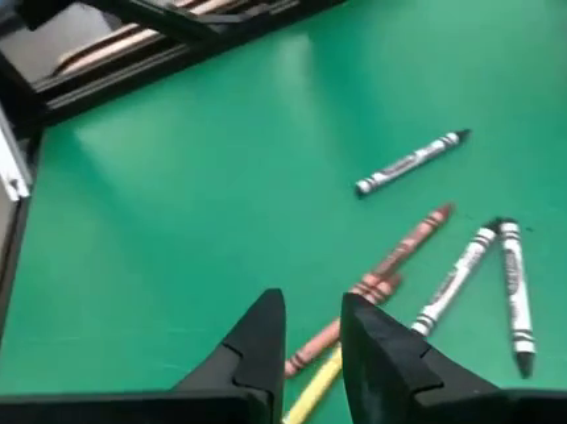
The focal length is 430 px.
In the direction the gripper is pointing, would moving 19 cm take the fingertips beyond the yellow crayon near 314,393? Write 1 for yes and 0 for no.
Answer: 1
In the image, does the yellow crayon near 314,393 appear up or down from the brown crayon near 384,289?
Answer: down
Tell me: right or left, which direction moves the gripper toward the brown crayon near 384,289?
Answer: right
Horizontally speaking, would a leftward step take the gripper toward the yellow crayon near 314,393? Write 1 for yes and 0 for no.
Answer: 0
